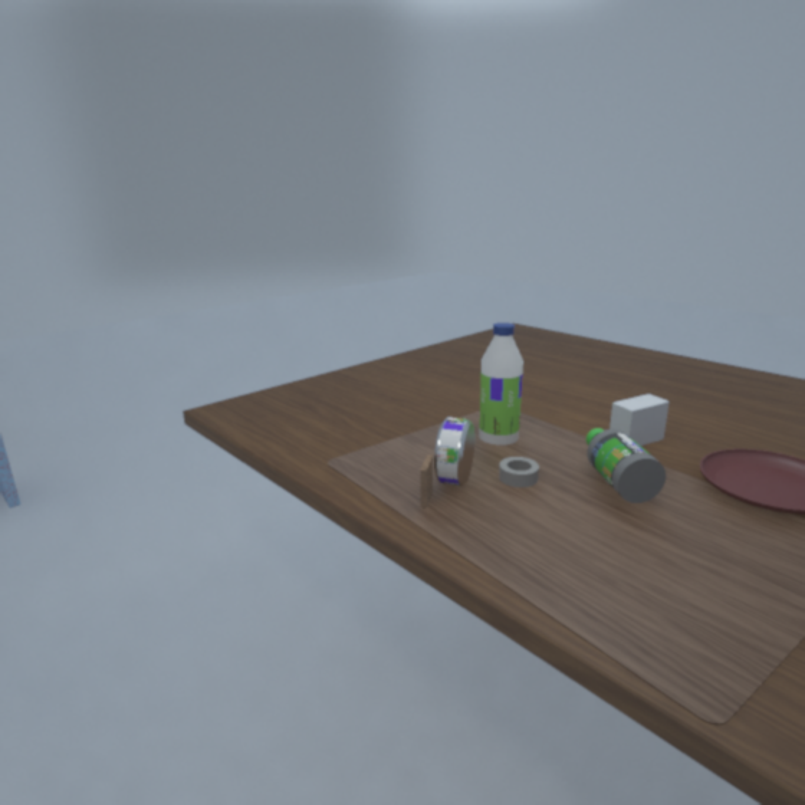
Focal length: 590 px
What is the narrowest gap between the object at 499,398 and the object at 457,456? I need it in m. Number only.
0.086
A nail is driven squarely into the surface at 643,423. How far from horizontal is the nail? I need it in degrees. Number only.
0
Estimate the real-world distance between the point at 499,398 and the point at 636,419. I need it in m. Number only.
0.196
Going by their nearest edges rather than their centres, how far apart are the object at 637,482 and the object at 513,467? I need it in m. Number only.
0.069
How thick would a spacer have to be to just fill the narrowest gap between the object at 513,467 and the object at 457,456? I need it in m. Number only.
0.036
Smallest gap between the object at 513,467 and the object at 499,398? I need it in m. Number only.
0.080
